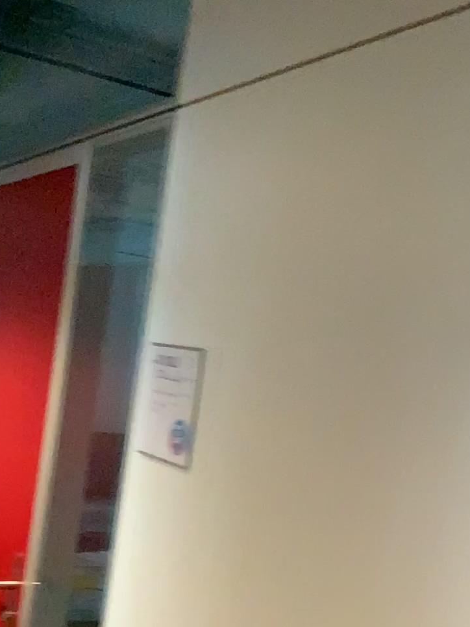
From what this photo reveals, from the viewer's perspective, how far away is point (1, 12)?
400cm

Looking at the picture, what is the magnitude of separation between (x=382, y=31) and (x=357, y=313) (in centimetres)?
38

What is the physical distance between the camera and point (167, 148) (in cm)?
199

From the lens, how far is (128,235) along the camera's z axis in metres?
2.39

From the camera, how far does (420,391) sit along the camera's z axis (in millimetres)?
1236

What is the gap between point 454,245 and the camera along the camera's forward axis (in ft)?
4.01

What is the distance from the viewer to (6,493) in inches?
101

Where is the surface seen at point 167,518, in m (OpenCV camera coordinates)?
(-0.12, 0.35, 1.77)

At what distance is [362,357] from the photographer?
135 centimetres

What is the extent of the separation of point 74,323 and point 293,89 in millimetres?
1052

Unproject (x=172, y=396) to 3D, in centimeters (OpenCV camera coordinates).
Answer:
(-11, 15, 182)

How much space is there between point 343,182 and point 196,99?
555mm

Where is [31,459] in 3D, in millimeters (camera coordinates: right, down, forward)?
(-485, 348, 2449)

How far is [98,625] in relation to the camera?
6.45 feet

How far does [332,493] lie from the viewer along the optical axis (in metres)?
1.35
